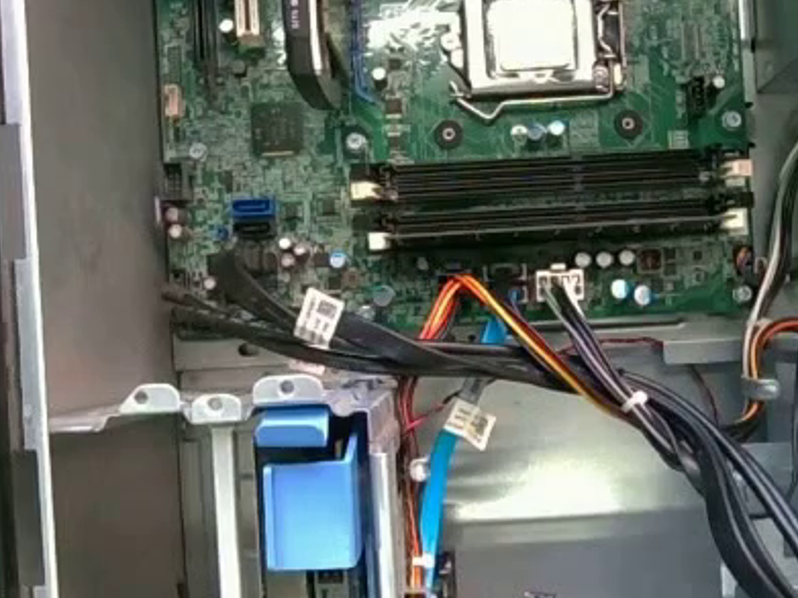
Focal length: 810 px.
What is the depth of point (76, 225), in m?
0.255
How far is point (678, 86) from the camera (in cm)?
33.7
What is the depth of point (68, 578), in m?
0.238
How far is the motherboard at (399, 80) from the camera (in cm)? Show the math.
Actual span ≈ 24.3 cm
Edges: (162, 80), (741, 80)
Apparent span = 741 - 162 = 579 px
Distance = focal length * actual span / apparent span = 810 * 24.3 / 579 = 34.0 cm
